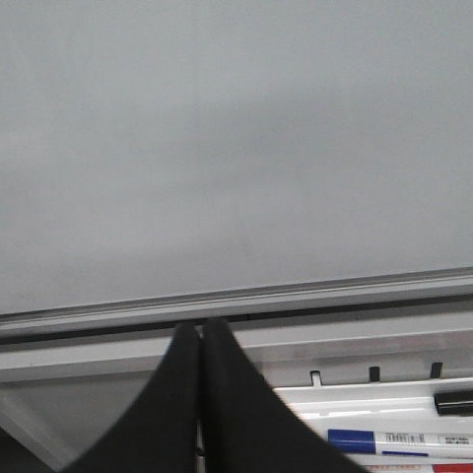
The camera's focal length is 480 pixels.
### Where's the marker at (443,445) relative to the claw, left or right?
Right

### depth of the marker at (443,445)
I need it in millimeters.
313 millimeters

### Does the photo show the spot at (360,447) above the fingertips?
No

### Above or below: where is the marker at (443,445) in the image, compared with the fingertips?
Below

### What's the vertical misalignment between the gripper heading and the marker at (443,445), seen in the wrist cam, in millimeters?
171 millimeters down

